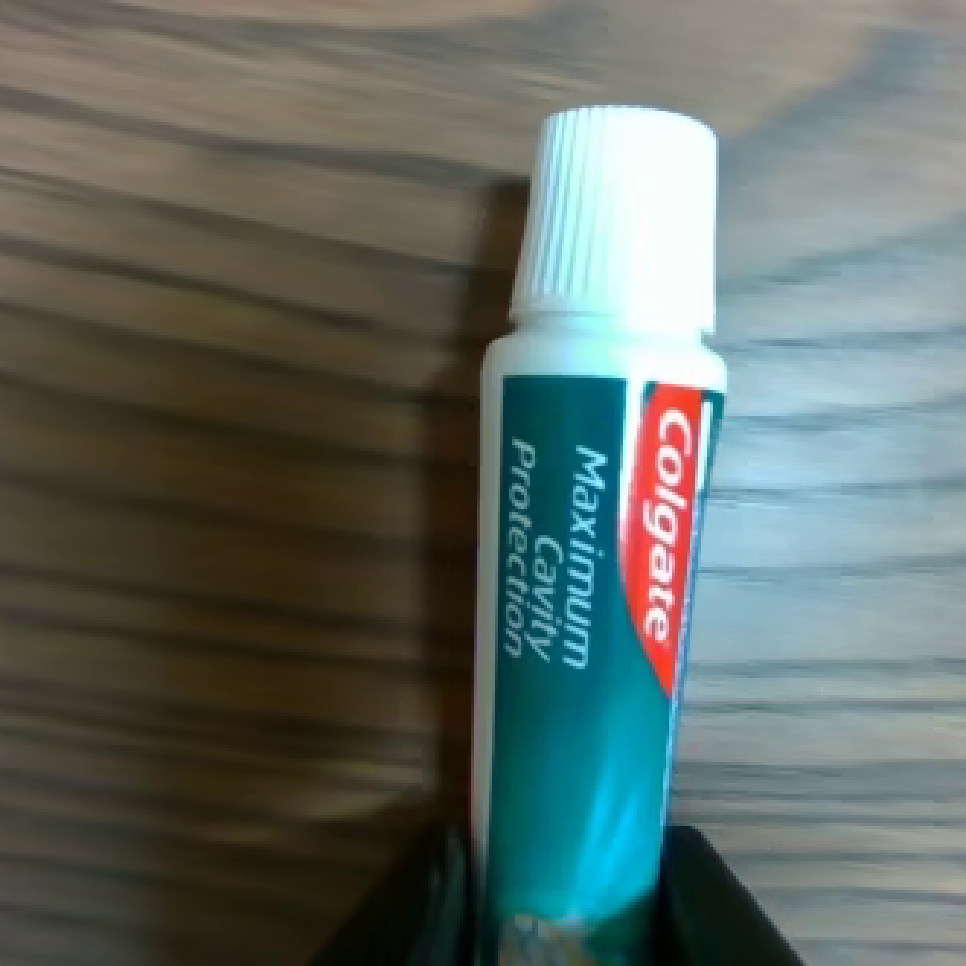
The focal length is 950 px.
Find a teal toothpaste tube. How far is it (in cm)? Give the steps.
Position in the image: (603, 376)
Opposite edges: (479, 573), (692, 581)
Size in the image = √((692 - 479)² + (581 - 573)²) = 213 px
Real size ≈ 1.8 cm
Depth = focal length × real size / size in the image = 950 × 1.8 / 213 = 8.0 cm
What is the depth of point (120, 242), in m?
0.09
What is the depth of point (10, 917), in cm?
9.5
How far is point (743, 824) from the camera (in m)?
0.10
